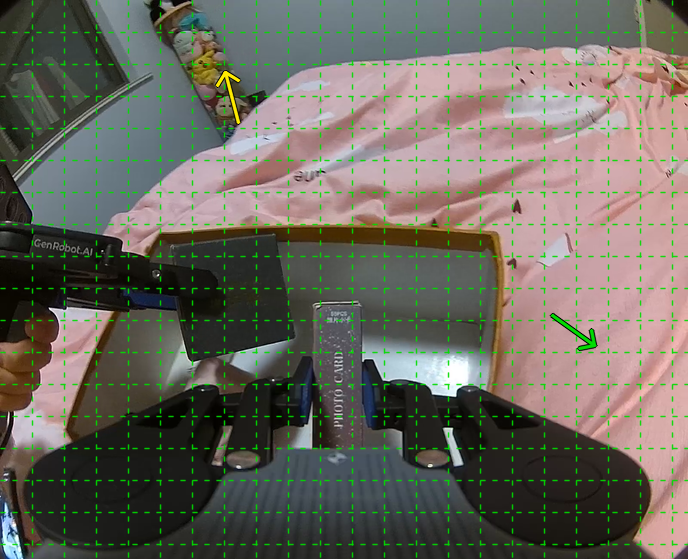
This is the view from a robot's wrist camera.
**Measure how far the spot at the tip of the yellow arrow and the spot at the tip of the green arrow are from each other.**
approx. 211.2 cm

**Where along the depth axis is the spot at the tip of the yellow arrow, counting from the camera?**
approx. 153.6 cm

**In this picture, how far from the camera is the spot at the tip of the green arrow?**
approx. 13.5 cm

